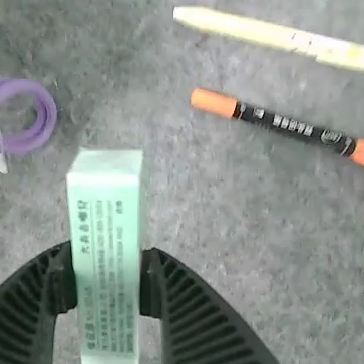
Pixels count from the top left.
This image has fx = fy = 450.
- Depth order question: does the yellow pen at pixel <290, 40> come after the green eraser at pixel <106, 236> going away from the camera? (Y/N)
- Y.
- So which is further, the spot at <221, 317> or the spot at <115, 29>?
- I think the spot at <115, 29>.
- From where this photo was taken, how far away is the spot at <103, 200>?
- 0.108 m, roughly.
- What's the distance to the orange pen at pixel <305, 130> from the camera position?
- Looks like 0.278 m.
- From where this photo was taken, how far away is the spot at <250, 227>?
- Estimated at 0.285 m.
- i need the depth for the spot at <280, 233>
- Around 0.287 m.
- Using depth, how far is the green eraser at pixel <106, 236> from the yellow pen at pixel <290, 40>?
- It comes to 0.211 m.
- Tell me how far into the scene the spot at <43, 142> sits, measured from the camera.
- It's about 0.265 m away.
